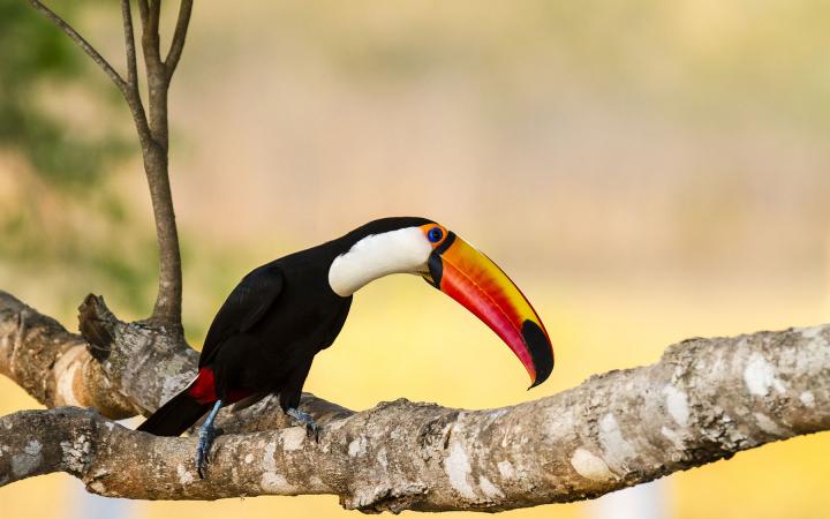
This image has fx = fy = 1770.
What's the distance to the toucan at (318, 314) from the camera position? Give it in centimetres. approx. 203.8 centimetres
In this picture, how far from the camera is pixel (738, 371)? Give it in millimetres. approx. 1499 millimetres
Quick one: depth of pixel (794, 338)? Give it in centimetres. approx. 147.7 centimetres
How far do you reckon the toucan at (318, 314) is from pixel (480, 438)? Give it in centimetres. approx. 39.9 centimetres
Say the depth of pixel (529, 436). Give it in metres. approx. 1.646 metres
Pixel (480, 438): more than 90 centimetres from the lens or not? yes
